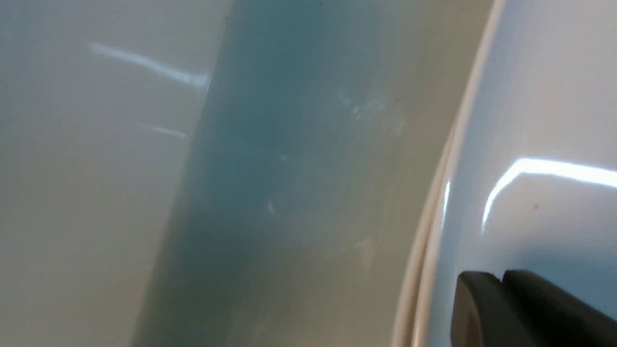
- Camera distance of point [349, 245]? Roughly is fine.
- 16 centimetres.
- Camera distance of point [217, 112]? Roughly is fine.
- 17 centimetres.
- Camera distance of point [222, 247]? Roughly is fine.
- 17 centimetres.
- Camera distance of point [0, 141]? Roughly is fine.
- 16 centimetres.
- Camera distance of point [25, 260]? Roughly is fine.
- 16 centimetres.
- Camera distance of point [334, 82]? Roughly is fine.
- 17 centimetres.
